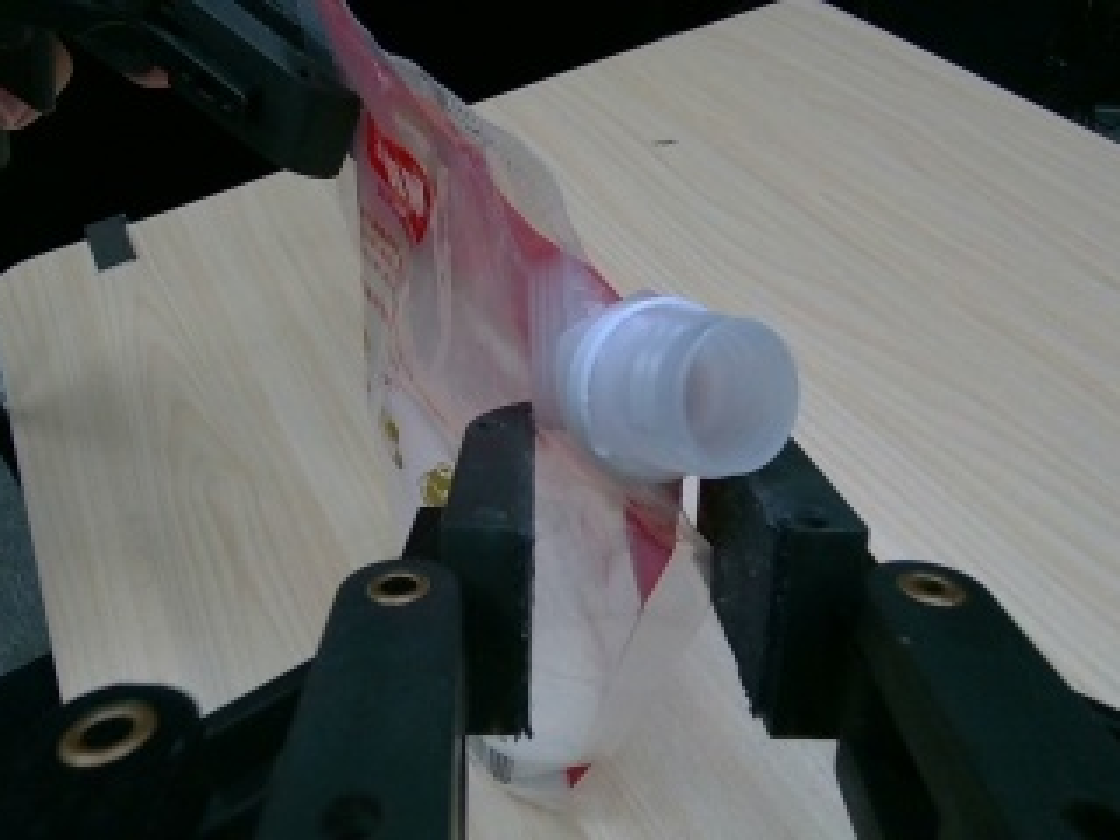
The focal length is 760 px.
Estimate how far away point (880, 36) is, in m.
0.532
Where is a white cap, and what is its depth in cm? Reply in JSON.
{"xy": [680, 379], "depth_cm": 7.7}
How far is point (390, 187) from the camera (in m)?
0.155
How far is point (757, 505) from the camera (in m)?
0.079
